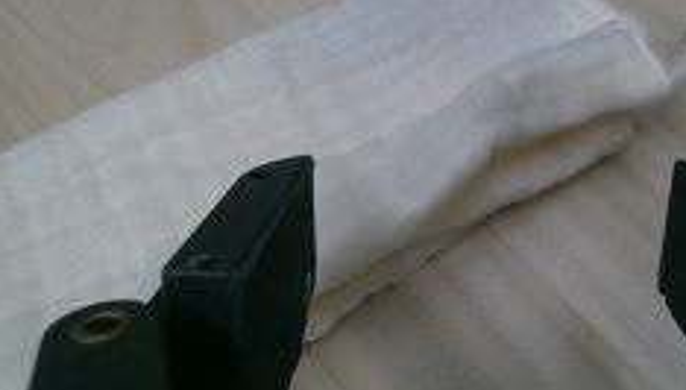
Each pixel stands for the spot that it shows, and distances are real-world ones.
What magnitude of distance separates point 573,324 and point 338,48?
0.276ft

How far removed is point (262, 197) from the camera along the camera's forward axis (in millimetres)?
83

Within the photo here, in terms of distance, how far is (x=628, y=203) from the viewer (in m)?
0.14

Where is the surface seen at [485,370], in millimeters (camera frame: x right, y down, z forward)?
(28, 35, 126)

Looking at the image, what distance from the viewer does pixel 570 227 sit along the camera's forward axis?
137mm

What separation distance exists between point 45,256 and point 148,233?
2.4 cm

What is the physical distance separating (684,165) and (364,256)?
0.214 feet

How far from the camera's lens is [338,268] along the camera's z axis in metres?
0.13

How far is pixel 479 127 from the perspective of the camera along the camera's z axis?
123 mm

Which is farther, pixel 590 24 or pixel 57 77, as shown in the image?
pixel 57 77

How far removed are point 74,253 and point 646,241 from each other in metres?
0.12

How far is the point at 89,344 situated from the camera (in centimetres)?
6.7

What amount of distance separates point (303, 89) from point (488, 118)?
0.152ft

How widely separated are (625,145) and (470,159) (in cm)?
4.4

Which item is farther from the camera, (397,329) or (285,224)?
(397,329)

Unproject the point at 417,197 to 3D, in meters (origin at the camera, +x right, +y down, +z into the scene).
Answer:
(0.016, 0.001, 0.130)

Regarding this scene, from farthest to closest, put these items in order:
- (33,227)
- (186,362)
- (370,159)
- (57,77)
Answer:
1. (57,77)
2. (33,227)
3. (370,159)
4. (186,362)

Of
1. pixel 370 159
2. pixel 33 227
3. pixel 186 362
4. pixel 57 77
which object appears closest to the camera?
pixel 186 362

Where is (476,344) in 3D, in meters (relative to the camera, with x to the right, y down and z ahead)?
(0.027, 0.030, 0.128)

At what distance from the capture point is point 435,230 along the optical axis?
0.446ft

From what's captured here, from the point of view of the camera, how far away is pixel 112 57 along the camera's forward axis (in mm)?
175

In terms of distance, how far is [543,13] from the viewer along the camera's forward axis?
13.7cm

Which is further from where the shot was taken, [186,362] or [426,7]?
[426,7]
